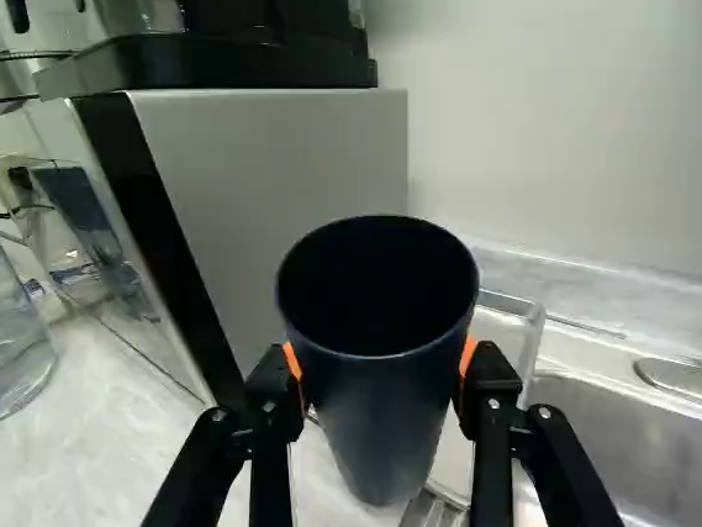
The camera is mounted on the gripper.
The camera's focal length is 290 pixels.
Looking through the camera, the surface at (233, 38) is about 24.8 centimetres away.
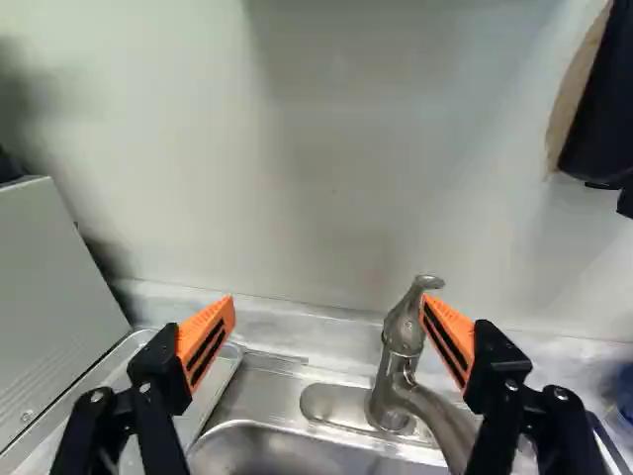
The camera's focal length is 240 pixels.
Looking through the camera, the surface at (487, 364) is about 10.9 centimetres away.
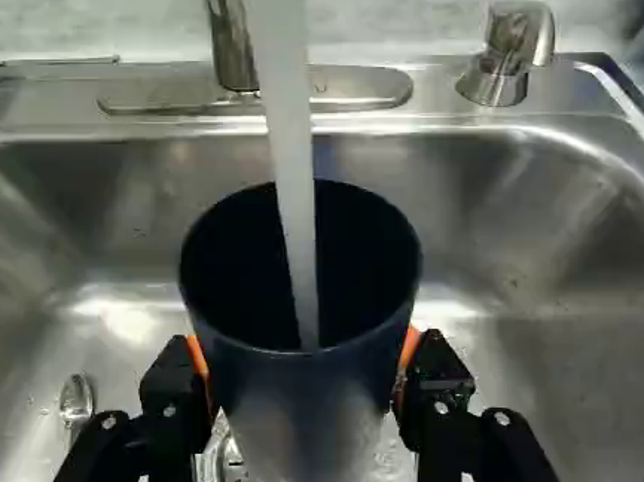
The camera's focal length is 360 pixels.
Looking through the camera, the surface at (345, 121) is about 28.1 centimetres away.
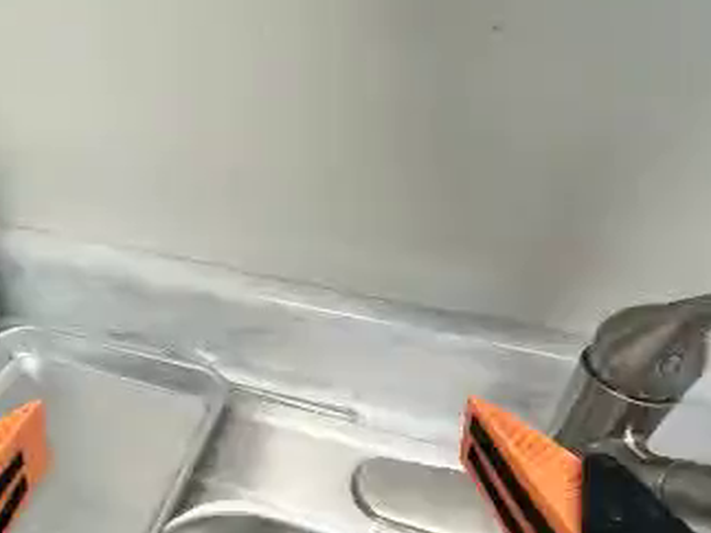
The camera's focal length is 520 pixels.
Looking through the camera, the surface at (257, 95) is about 35.9 centimetres away.
